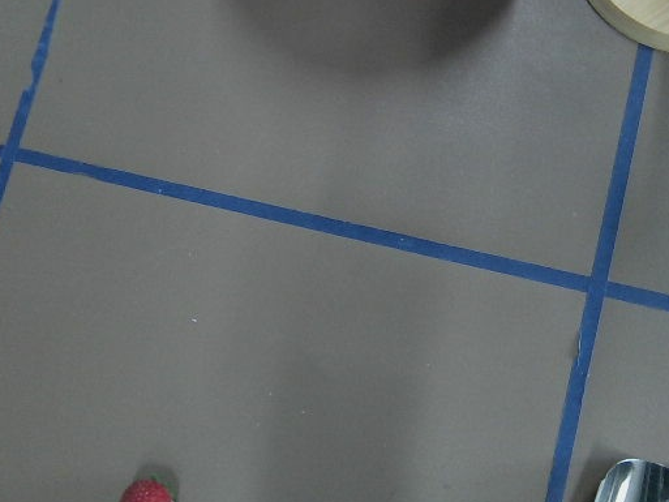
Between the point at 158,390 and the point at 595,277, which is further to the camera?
the point at 158,390

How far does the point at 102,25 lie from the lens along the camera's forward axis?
0.427 m

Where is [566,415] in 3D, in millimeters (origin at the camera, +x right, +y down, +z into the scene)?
(139, 99, 357)

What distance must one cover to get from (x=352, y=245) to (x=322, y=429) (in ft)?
0.379

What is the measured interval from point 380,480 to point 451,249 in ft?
0.484

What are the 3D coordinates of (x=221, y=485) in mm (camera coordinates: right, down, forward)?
(-70, 145, 381)

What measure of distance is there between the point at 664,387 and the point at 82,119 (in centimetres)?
41.3

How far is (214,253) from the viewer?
0.398 metres

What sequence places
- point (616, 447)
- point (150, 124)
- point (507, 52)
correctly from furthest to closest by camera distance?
point (150, 124) → point (507, 52) → point (616, 447)

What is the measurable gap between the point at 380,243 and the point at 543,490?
17.7 cm

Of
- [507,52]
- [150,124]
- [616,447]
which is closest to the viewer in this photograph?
[616,447]

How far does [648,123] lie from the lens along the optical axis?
1.207 feet

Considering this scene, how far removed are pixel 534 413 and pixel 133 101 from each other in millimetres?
331

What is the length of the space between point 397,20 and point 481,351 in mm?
223

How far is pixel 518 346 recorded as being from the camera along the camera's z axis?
1.197 ft

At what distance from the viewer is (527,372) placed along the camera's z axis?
363 millimetres

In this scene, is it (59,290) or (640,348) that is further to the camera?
(59,290)

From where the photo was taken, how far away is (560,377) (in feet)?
1.180

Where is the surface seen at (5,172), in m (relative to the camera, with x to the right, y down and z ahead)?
(-0.225, -0.054, 0.424)

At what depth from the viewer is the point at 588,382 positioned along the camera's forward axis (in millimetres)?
357

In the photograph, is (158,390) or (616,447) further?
(158,390)

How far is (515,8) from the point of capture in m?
0.388

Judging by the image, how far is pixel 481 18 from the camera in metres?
0.390
